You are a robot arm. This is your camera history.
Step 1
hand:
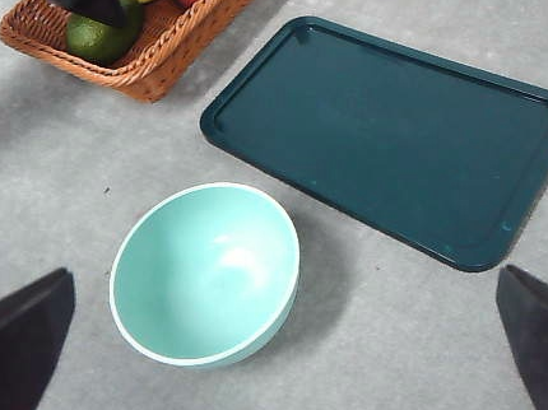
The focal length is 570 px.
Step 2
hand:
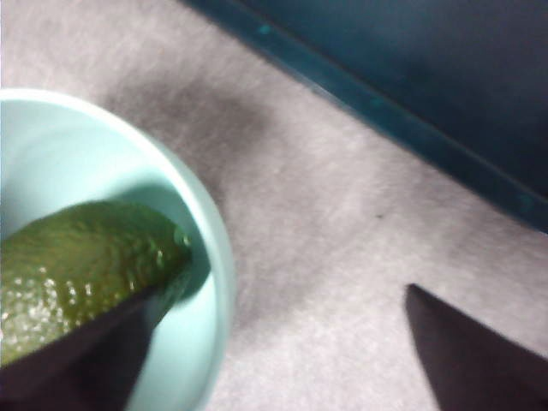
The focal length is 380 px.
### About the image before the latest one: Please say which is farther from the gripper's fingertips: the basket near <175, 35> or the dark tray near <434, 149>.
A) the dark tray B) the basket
B

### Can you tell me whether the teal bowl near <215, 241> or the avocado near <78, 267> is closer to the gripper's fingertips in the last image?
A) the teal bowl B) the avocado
A

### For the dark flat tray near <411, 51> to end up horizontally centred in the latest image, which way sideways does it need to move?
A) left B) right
A

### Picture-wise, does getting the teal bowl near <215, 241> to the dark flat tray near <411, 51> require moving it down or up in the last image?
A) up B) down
A

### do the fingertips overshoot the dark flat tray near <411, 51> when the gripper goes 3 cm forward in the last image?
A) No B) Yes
A

